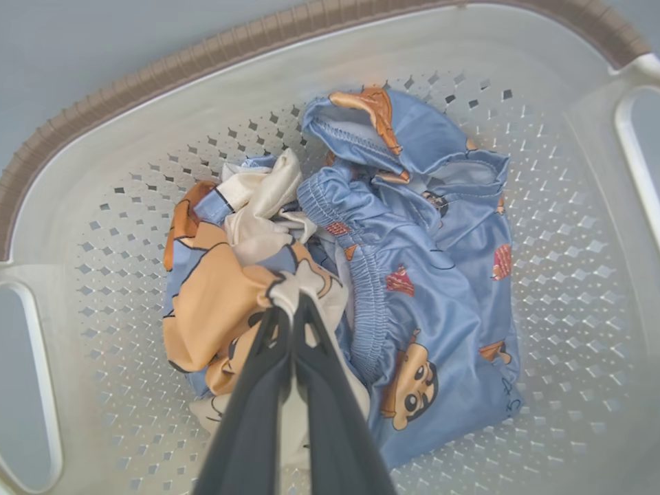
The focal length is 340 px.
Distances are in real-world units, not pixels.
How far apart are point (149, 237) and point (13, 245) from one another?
68 mm

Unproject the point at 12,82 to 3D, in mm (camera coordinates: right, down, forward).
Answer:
(-130, -69, 122)

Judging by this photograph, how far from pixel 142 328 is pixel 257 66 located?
15.9cm

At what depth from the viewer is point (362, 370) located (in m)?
0.186

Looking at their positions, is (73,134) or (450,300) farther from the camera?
(450,300)

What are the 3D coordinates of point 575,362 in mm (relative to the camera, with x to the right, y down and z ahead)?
(126, 59, 182)

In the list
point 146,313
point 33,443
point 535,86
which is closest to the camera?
point 535,86

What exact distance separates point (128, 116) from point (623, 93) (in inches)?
7.71

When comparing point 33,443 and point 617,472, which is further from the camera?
point 33,443

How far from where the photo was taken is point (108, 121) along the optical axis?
13.5 cm

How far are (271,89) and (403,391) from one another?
16.2 centimetres

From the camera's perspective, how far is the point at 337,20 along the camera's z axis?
136 millimetres

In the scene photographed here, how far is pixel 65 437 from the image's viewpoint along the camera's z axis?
0.133m

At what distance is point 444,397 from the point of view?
0.576 ft

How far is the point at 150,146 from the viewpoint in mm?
156

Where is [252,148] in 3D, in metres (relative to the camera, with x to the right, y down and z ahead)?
(-0.043, -0.054, 0.184)

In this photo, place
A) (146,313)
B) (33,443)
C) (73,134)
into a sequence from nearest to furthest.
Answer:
1. (73,134)
2. (146,313)
3. (33,443)

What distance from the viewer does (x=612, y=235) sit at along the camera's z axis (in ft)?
0.513

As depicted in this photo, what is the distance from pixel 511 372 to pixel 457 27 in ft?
0.615

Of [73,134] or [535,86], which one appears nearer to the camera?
[73,134]

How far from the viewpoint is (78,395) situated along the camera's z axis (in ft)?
0.477

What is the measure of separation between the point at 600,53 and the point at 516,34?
31 millimetres

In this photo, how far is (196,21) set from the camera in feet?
0.411
